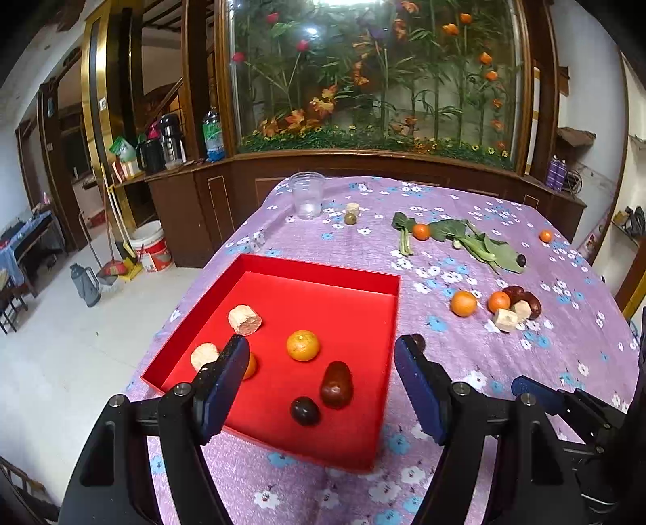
Let me know whether the pale chunk at (245,321) exceeds 2 cm in width. Return JSON. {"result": true}
What is the distance between the camera and the red tray at (348,307), in centimetres? Return JSON. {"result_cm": 31}
Is the orange at (463,303) nearer the camera than the dark round fruit at (303,409), or is it the reverse? Return JSON. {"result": "dark round fruit"}
I'd like the distance from the camera to the pale chunk at (245,321). (Unit: centimetres) Return JSON. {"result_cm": 26}
